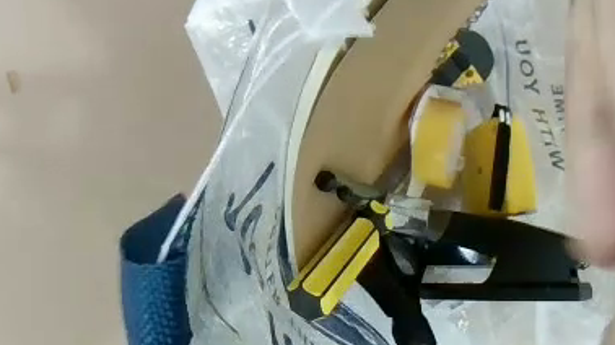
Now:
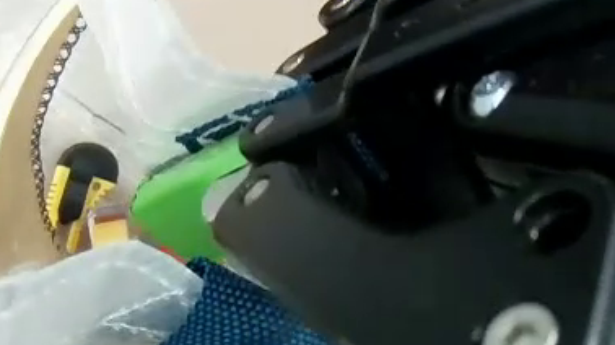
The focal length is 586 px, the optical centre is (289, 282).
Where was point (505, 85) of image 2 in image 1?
moved
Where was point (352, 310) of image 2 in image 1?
on the gripper
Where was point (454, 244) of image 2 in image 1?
on the gripper
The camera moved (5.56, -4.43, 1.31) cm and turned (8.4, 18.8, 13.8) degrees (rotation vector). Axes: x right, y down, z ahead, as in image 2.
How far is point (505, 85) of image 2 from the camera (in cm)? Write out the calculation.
Match in image 1: it moved, so can't triangulate
Depth by eye ≈ 6.0 cm
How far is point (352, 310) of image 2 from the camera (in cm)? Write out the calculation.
Match in image 1: it moves with the camera, so can't triangulate
Depth by eye ≈ 5.4 cm
